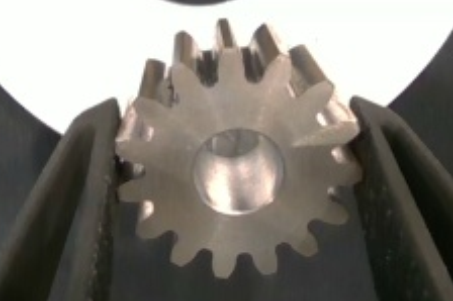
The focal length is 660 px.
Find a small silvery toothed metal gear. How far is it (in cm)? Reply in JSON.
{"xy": [239, 126], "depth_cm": 10.6}
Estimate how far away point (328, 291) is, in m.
0.19
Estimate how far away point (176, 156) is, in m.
0.11
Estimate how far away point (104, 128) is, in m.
0.11
